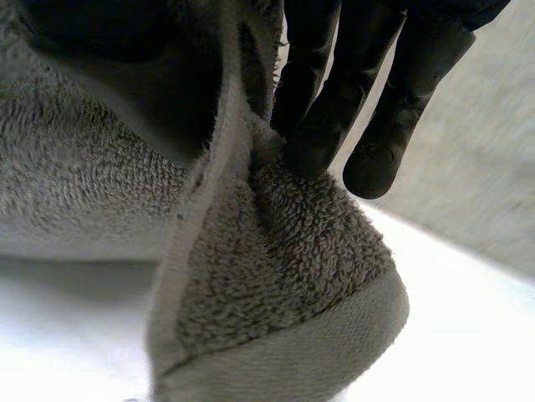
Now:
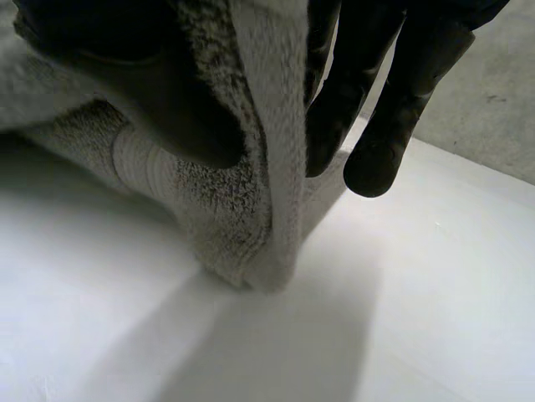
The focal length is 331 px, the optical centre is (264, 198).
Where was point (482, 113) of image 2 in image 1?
[507, 219]
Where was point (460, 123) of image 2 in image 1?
[483, 226]
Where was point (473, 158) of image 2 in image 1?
[498, 263]
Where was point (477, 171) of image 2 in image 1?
[506, 283]
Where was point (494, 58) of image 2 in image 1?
[518, 167]
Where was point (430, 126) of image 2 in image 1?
[451, 227]
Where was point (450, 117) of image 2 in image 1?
[472, 220]
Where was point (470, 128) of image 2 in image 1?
[494, 232]
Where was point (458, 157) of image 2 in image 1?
[483, 262]
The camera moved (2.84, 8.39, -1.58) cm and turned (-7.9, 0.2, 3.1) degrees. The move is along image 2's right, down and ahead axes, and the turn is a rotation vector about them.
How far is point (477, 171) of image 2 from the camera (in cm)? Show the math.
Same point in image 1: (506, 283)
Lens distortion: small
With the camera's turn undone = (506, 283) rotated by (7.9, -0.2, -3.1) degrees = (502, 223)
Disparity in y = 223 − 171 = 52 px
Pixels from centre = 223 − 198 = 25 px
Depth = (focal length × move down − pixels from centre × move ahead) ÷ disparity = (331 × 8.39 − 25 × (-1.58)) ÷ 52 = (2777.09 − (-39.5)) ÷ 52 = 2816.59 ÷ 52 = 54.2 cm
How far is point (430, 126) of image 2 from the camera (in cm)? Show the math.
Same point in image 1: (451, 227)
Lens distortion: small
With the camera's turn undone = (451, 227) rotated by (7.9, -0.2, -3.1) degrees = (449, 171)
Disparity in y = 171 − 126 = 45 px
Pixels from centre = 171 − 198 = -27 px
Depth = (focal length × move down − pixels from centre × move ahead) ÷ disparity = (331 × 8.39 − (-27) × (-1.58)) ÷ 45 = (2777.09 − 42.66) ÷ 45 = 2734.43 ÷ 45 = 60.8 cm
